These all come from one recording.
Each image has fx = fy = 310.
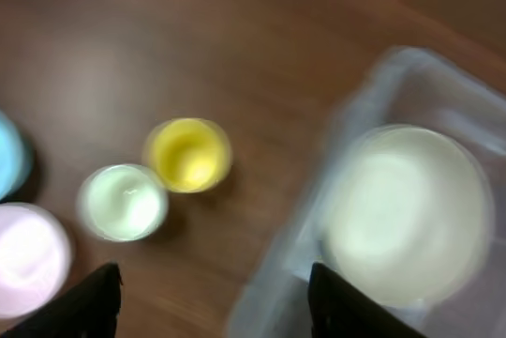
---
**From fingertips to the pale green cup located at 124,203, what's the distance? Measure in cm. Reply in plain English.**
Looks like 30.8 centimeters.

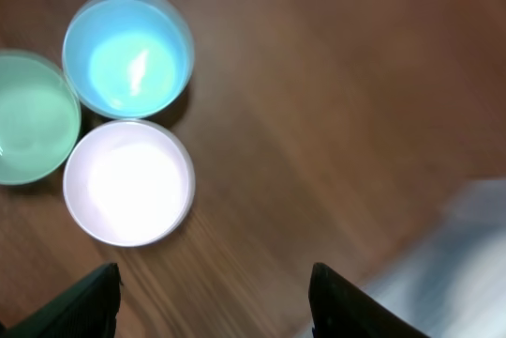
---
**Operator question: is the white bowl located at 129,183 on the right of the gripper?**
no

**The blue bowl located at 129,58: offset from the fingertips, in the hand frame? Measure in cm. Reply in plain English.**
9.6 centimeters to the left, 3.5 centimeters up and 28.3 centimeters forward, relative to the hand.

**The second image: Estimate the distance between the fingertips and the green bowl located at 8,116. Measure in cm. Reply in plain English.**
About 32.3 centimeters straight-line.

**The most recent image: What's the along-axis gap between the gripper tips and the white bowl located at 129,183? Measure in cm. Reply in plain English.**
About 22.0 centimeters along the axis.

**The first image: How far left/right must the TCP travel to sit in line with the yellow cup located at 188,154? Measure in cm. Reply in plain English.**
Close to 3.7 centimeters to the left.

